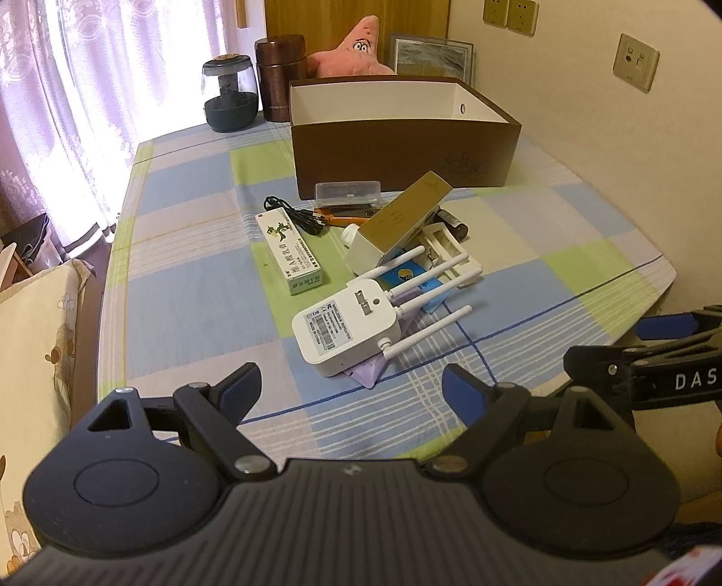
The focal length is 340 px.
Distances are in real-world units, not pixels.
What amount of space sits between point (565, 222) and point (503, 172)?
0.130 meters

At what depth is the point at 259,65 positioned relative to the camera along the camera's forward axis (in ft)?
1.893

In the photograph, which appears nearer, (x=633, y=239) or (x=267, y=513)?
(x=267, y=513)

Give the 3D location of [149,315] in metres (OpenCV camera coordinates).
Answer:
(-0.235, 0.031, 0.337)

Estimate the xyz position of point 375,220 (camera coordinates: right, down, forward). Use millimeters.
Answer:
(22, -68, 331)

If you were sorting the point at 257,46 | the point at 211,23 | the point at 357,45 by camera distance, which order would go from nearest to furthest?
the point at 257,46
the point at 357,45
the point at 211,23

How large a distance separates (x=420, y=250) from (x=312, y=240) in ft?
0.477

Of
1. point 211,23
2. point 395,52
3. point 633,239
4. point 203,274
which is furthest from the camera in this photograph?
point 211,23

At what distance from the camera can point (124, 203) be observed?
479 millimetres

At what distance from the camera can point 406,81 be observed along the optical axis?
56.9 cm

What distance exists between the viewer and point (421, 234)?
0.379m

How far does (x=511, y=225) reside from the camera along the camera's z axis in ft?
1.460

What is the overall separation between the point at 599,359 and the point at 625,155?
554 millimetres

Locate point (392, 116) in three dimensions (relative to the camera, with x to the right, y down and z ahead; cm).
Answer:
(8.0, -35.2, 62.7)

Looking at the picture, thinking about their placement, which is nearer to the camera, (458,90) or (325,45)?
(458,90)

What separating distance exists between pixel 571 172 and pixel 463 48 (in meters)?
0.422

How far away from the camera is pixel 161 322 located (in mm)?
332

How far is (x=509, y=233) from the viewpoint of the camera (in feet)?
1.424

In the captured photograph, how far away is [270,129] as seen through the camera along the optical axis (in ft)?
2.104

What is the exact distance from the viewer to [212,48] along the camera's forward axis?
1.153m

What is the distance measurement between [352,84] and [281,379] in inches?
21.48

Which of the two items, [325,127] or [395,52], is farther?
[395,52]

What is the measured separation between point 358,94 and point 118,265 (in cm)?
52.0
